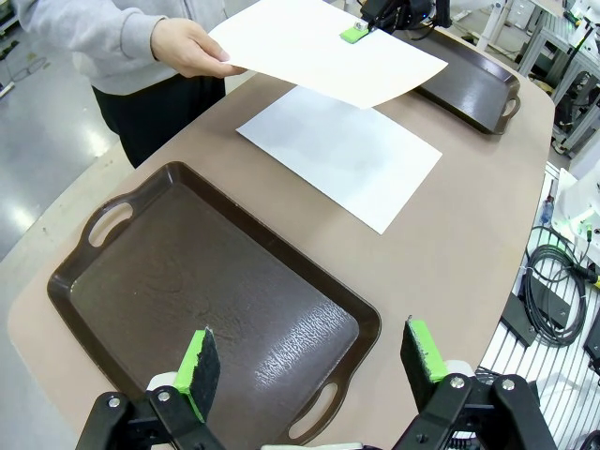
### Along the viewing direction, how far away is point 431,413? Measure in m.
Close to 0.075m.

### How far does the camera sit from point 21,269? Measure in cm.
Approximately 131.4cm.

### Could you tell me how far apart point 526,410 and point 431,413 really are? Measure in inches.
It's about 1.1in.

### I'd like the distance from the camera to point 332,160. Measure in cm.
Close to 53.4cm.

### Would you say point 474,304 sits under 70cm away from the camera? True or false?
True.

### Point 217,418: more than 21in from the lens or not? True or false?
False.

